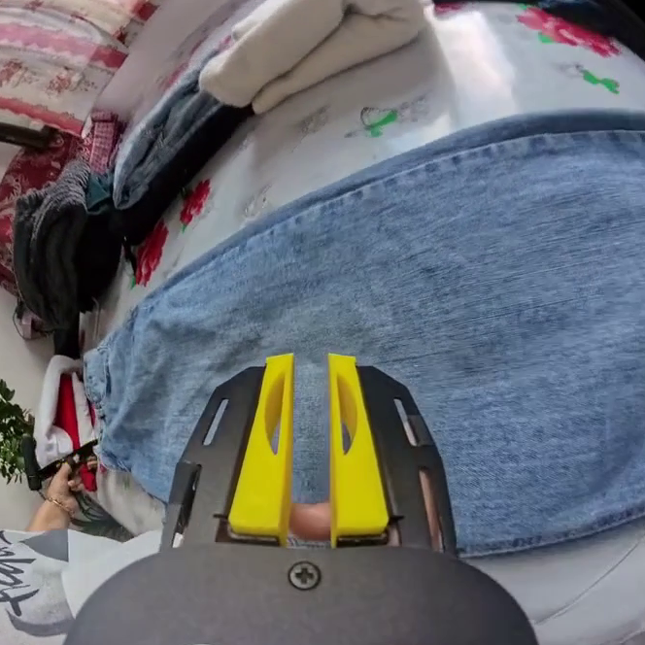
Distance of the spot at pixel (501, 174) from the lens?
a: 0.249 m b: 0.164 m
b
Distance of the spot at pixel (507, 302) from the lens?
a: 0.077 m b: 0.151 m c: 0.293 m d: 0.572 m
b
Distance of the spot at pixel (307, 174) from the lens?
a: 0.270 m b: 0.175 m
a
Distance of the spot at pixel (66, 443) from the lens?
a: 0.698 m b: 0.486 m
b
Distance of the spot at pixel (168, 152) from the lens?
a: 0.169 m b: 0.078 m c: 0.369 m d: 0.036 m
c
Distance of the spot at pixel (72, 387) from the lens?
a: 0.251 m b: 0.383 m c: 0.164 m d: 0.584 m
d
